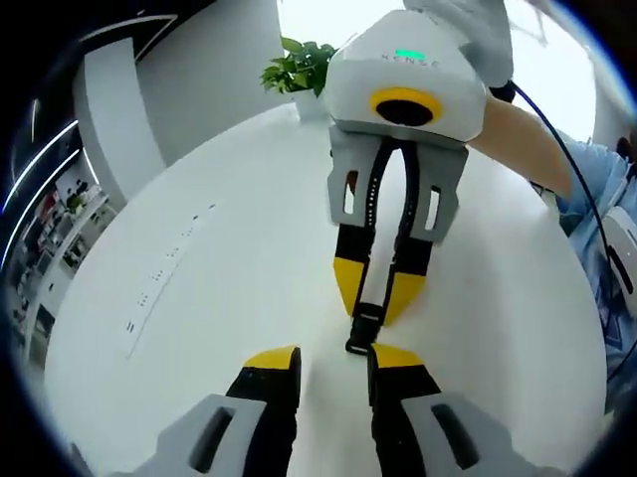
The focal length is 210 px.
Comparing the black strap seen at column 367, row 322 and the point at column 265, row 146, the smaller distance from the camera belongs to the black strap seen at column 367, row 322.
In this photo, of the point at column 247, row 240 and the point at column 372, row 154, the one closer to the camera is the point at column 372, row 154.
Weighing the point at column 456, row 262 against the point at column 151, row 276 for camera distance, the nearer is the point at column 456, row 262.
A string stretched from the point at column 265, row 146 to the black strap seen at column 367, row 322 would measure 20.9 in.
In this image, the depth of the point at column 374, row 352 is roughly 3.7 in.
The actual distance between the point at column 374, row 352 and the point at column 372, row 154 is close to 4.4 in.
